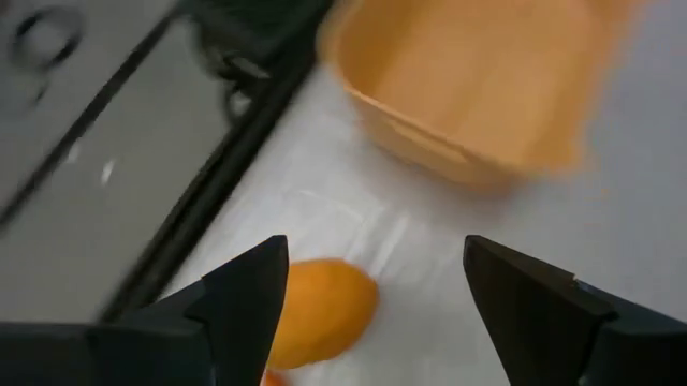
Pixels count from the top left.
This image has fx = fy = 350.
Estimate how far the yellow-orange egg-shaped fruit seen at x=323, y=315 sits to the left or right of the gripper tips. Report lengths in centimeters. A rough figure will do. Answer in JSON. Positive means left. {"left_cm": 2}
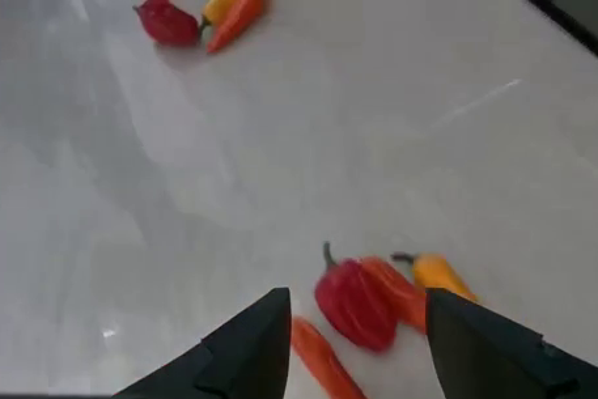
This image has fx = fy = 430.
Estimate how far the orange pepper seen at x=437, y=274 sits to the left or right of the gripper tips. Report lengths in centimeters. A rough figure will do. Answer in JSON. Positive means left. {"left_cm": -4}
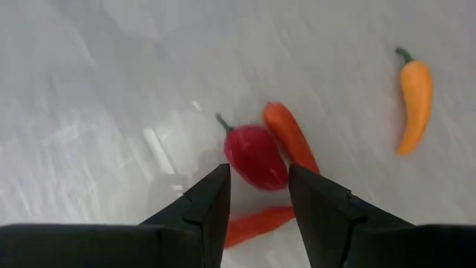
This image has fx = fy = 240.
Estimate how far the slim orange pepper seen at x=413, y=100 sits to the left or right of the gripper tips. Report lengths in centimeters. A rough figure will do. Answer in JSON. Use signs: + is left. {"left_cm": -8}
